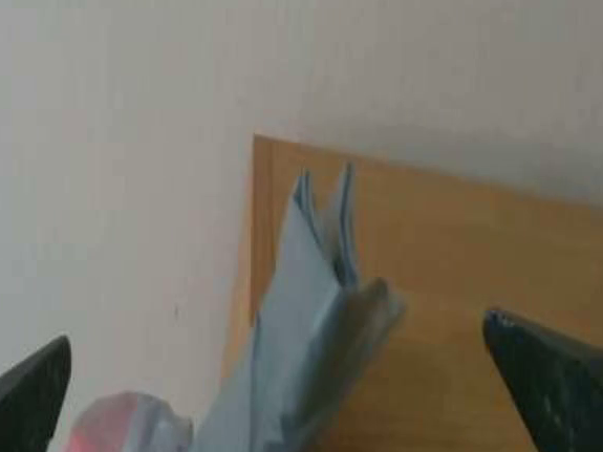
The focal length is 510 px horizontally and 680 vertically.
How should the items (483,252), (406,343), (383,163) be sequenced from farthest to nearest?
1. (383,163)
2. (483,252)
3. (406,343)

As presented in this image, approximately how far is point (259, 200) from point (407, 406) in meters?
0.14

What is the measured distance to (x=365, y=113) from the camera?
0.40 m

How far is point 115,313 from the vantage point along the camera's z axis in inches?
17.24

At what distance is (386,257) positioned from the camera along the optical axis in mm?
300

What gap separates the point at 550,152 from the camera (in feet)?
1.41

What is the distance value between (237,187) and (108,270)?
12.6 centimetres

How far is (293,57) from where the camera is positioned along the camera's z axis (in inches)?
14.93

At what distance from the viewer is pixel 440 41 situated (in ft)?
1.28

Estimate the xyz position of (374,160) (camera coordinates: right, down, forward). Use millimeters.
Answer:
(53, -36, 395)

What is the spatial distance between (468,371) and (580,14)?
0.830 ft

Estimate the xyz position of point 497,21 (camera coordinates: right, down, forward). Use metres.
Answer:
(0.137, -0.107, 0.389)

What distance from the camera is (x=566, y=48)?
403 mm

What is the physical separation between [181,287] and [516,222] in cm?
26.2

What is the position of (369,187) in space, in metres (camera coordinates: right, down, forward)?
(0.045, -0.019, 0.362)

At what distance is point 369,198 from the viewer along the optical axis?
34.9 cm

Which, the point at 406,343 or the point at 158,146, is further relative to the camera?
the point at 158,146

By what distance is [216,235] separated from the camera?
42.1 cm

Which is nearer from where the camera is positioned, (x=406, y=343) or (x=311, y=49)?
(x=406, y=343)

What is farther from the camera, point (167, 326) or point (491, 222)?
point (167, 326)

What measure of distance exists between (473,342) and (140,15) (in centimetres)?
26.8

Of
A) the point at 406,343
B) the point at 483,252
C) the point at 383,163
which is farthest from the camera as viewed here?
the point at 383,163
